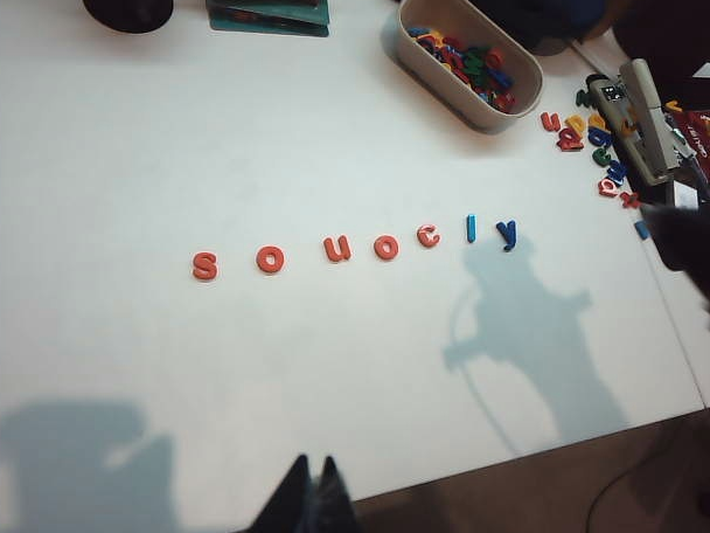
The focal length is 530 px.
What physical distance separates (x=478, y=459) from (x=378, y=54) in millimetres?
452

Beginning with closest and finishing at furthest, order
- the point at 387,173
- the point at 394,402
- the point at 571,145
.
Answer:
the point at 394,402 → the point at 387,173 → the point at 571,145

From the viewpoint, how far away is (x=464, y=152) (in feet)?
1.985

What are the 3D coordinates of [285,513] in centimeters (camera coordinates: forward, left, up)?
(8.1, 1.1, -3.8)

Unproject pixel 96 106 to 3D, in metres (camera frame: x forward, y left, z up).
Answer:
(0.488, 0.235, 0.145)

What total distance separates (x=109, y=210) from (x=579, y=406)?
1.573ft

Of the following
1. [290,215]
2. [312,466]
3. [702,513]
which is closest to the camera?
[312,466]

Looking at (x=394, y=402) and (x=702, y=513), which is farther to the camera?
(x=702, y=513)

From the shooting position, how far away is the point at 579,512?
50.31 inches

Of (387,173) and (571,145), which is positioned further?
(571,145)

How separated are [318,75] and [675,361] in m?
0.508

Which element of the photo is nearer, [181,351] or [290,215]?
[181,351]

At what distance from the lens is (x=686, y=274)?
317mm

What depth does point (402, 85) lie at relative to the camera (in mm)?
612

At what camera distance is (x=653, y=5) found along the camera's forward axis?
724 mm

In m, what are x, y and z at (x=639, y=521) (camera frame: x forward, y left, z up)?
(1.317, -0.710, -0.637)

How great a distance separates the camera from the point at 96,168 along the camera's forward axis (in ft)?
1.535

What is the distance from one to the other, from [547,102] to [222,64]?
404 mm

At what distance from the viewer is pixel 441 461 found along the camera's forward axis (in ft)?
1.537

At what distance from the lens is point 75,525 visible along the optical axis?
0.374m

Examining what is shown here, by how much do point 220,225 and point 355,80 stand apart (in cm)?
23.8

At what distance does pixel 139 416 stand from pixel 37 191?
0.674 feet

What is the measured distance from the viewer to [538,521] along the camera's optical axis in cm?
123.8
